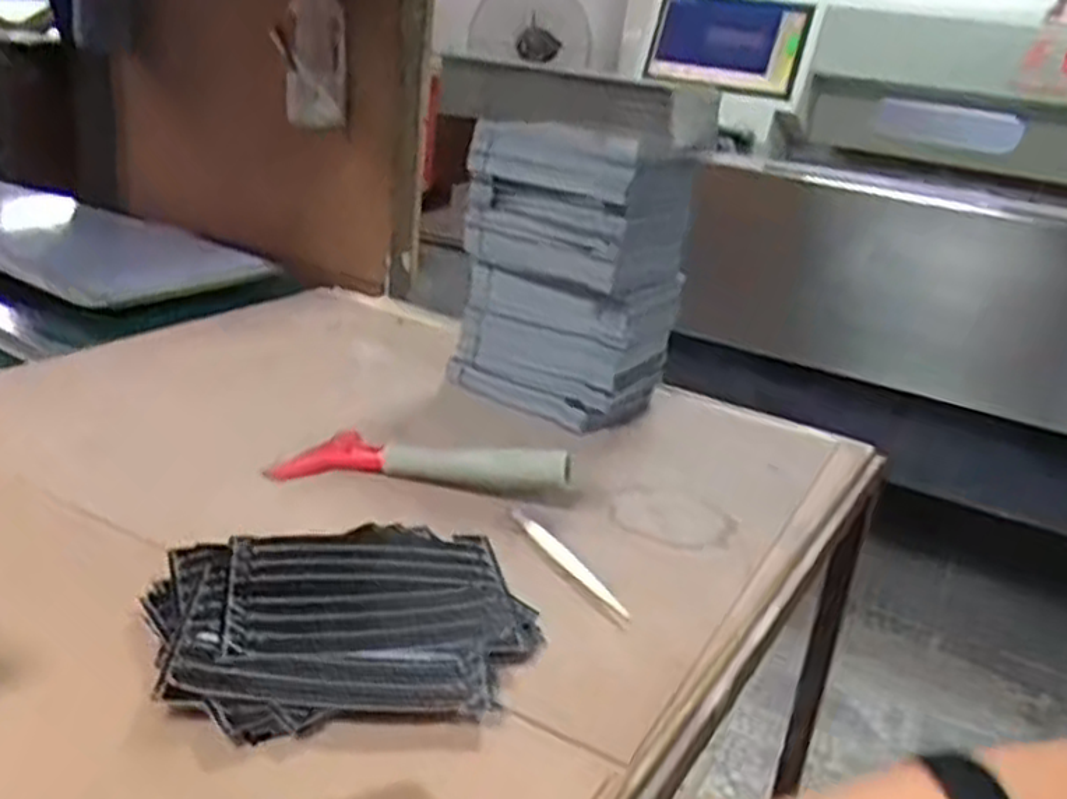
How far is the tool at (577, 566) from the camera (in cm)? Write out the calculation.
Edge pixels: (511, 511), (630, 618)
Actual span across the view ≈ 10.7 cm
Span in pixels = √((630 − 511)² + (618 − 511)²) = 160 px
Focal length ≈ 950 px
Depth = focal length × actual span / span in pixels = 950 × 10.7 / 160 = 63.5 cm
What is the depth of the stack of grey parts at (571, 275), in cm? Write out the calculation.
Edge pixels: (591, 129), (561, 426)
Actual span across the view ≈ 28.1 cm
Span in pixels = √((591 − 561)² + (426 − 129)²) = 299 px
Depth = focal length × actual span / span in pixels = 950 × 28.1 / 299 = 89.3 cm
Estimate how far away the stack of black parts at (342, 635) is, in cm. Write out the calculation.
Edge pixels: (155, 660), (536, 611)
Actual span across the view ≈ 21.5 cm
Span in pixels = √((536 − 155)² + (660 − 611)²) = 384 px
Depth = focal length × actual span / span in pixels = 950 × 21.5 / 384 = 53.2 cm
